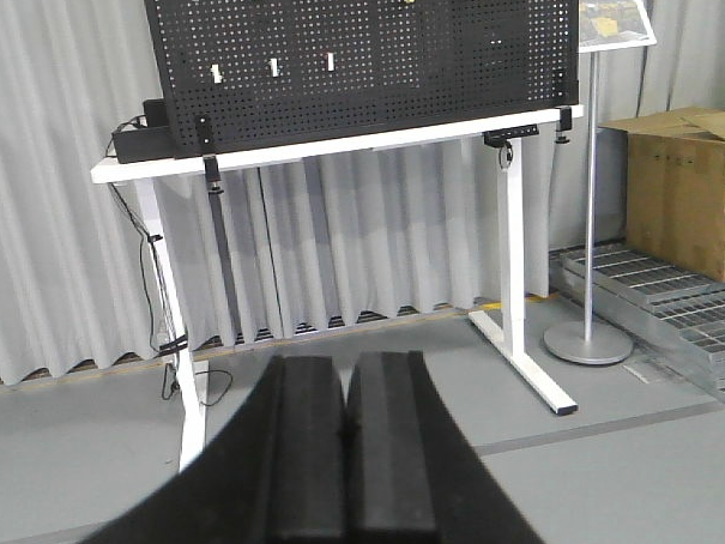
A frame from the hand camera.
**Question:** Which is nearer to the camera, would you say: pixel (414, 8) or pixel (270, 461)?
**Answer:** pixel (270, 461)

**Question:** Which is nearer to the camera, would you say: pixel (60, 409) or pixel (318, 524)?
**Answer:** pixel (318, 524)

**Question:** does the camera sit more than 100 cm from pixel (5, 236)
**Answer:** Yes.

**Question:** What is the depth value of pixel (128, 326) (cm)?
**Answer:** 213

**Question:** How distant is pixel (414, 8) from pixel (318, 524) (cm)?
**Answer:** 140

